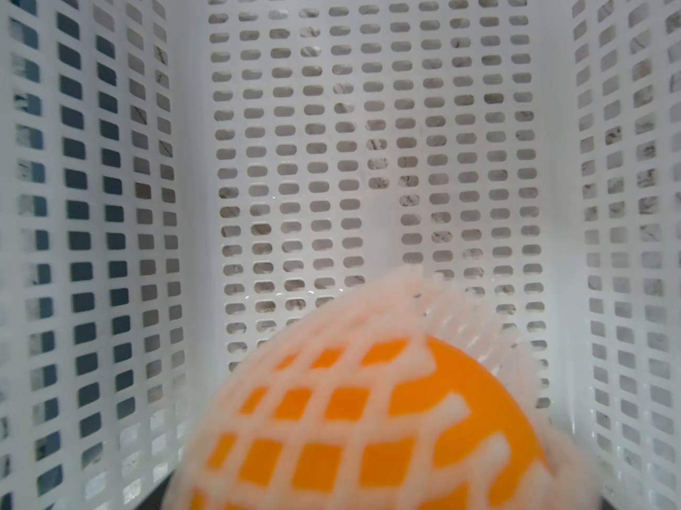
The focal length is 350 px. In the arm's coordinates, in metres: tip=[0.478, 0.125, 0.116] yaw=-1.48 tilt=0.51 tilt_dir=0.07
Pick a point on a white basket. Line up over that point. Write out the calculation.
White basket: at (583, 123)
Where the gripper would land: (374, 366)
Gap right in the image ≈ 0.101 m
Gap up in the image ≈ 0.114 m
Image right, in the arm's axes = (cos(yaw), sin(yaw)) = (cos(-1.48), sin(-1.48)) = (0.091, -0.996)
Image up, in the arm's axes = (-sin(yaw), cos(yaw)) = (0.996, 0.091)
Move = gap right * image right + gap up * image up = 0.101 * (0.091, -0.996) + 0.114 * (0.996, 0.091) = (0.123, -0.090) m
New position = tip + move = (0.478, 0.125) + (0.123, -0.090) = (0.601, 0.035) m
Length of the move = sqrt(0.123^2 + (-0.090)^2) = 0.152 m
Already lined up (within 0.02 m)? 0.152 >= 0.02, so no
